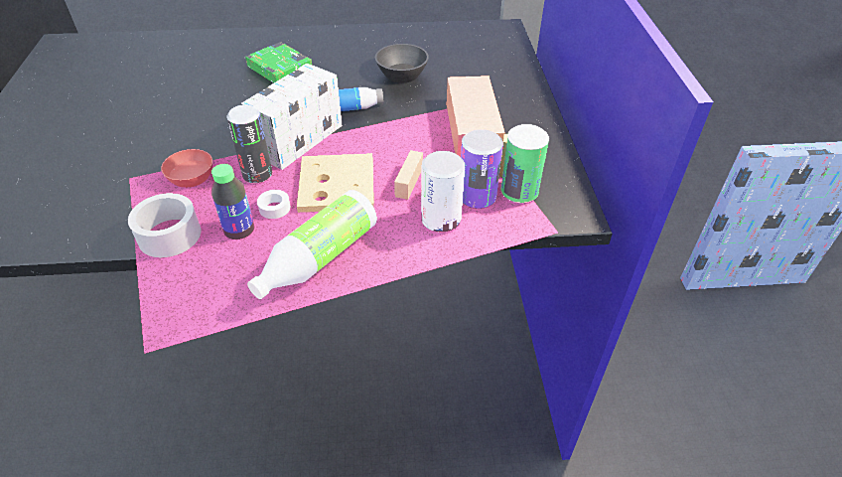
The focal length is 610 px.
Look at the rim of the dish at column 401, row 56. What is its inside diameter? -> approximately 4.3 in
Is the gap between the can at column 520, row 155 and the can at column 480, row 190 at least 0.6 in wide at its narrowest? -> no
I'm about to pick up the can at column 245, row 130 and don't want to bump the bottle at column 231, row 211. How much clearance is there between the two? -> approximately 3.4 in
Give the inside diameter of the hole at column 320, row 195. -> approximately 1.0 in
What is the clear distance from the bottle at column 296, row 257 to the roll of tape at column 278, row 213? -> approximately 3.2 in
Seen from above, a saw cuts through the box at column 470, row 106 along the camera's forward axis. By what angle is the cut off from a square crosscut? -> approximately 86 degrees
